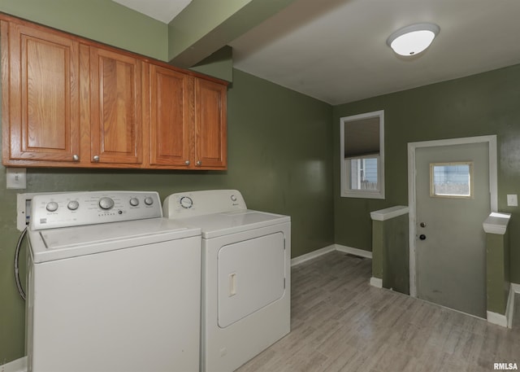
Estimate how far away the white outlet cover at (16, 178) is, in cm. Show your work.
Endpoints: (16, 168), (16, 189)
True size ~ 14.2 cm
Size in the image = 189 - 168 = 21 px
Focal length ~ 260 px
Distance from the camera = focal length * true size / size in the image = 260 * 14.2 / 21 = 175.8 cm
